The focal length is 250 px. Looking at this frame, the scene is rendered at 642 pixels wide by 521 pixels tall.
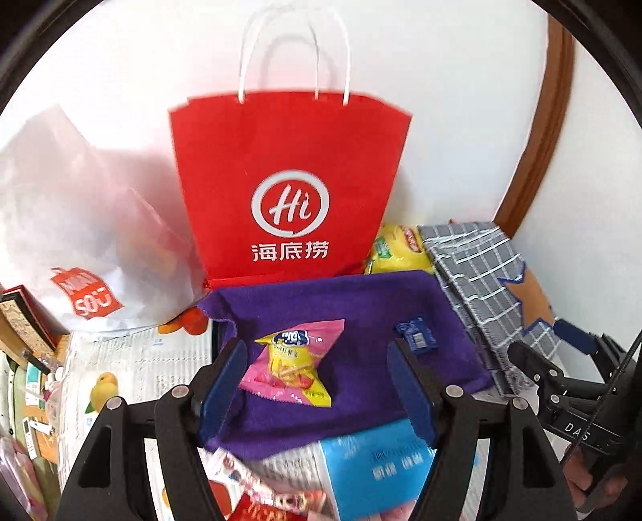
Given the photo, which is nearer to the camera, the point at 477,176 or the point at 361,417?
the point at 361,417

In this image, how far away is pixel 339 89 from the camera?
0.26 meters

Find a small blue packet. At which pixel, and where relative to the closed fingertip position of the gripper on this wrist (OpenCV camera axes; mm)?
[415,335], offset (134, 42, 179)

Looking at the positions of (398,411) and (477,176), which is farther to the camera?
(477,176)

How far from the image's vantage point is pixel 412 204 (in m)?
0.43

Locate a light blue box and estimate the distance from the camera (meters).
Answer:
[381, 473], 0.157 meters

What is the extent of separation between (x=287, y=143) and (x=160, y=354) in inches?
11.64

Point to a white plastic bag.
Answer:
(80, 225)

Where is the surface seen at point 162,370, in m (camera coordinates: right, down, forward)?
(-0.197, 0.118, 0.255)

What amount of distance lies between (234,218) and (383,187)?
0.17 m

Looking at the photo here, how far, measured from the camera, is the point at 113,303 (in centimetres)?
21.9

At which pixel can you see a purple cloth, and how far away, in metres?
(341,309), 0.348 metres

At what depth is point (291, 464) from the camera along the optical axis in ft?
0.66

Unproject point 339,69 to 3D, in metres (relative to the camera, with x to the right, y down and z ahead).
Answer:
(0.029, -0.270, 0.231)

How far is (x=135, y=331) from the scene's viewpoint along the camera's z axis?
279 mm

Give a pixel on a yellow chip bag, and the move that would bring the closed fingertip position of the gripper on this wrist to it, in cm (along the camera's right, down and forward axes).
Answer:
(395, 251), offset (13.0, -8.0, 26.0)

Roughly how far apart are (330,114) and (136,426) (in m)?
0.25

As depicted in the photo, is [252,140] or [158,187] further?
[158,187]

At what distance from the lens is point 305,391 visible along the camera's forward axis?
240 millimetres

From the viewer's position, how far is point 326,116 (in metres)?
0.19

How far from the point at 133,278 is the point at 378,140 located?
296mm

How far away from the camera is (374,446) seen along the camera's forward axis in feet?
0.57

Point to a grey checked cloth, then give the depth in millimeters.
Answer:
(478, 281), 381 millimeters
